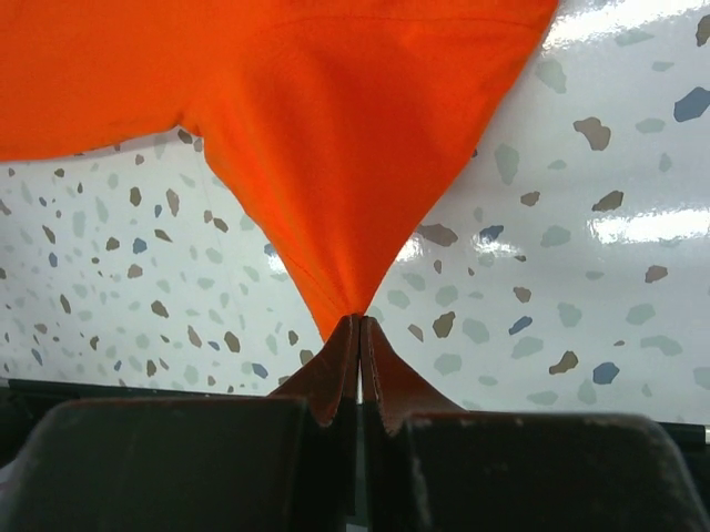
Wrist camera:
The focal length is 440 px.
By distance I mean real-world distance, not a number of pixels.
dist point (510, 85) to point (663, 152) = 8.0 cm
3D dist point (217, 61) to point (504, 124) = 18.0 cm
z offset point (217, 61) from point (510, 85) = 5.2 cm
point (172, 203) z distance from camera = 33.4 cm
point (504, 124) range from camera = 23.0 cm
true distance point (343, 23) to point (395, 375) = 21.1 cm
closer to viewer point (395, 375) vs point (343, 23) = Point (395, 375)
